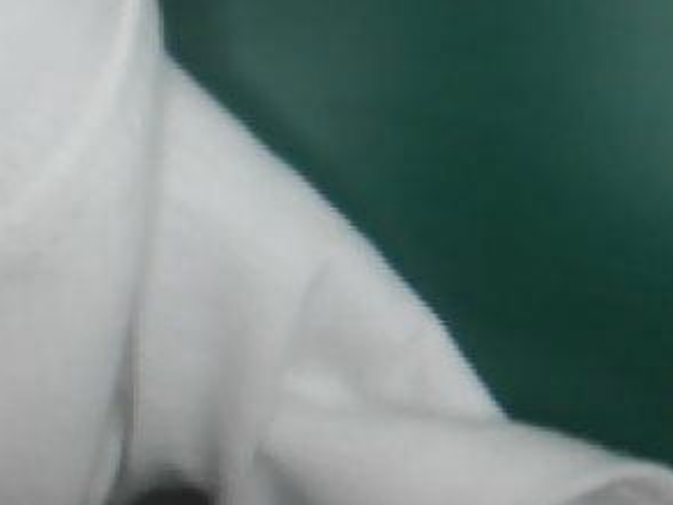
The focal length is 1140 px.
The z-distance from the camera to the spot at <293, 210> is 0.11 m.
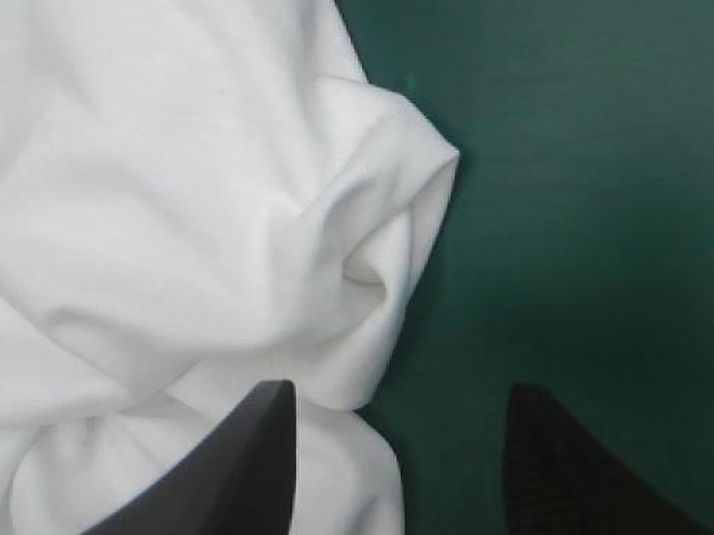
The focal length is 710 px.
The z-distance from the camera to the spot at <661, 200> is 0.17 m.
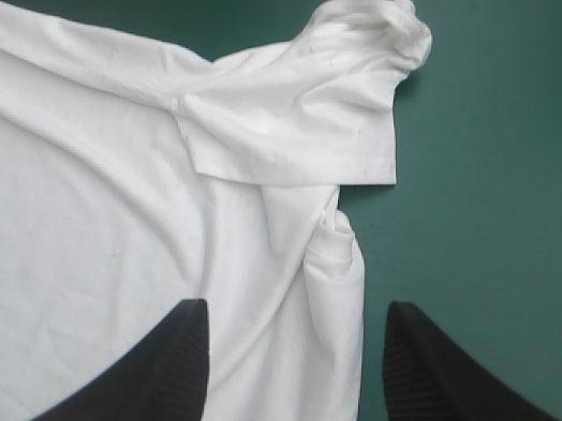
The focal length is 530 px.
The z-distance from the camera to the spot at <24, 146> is 0.44 m.
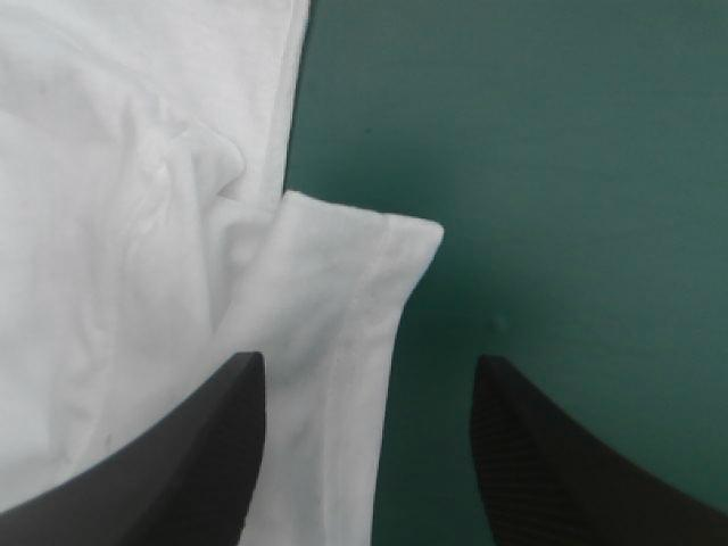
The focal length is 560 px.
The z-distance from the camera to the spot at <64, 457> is 0.17 m.
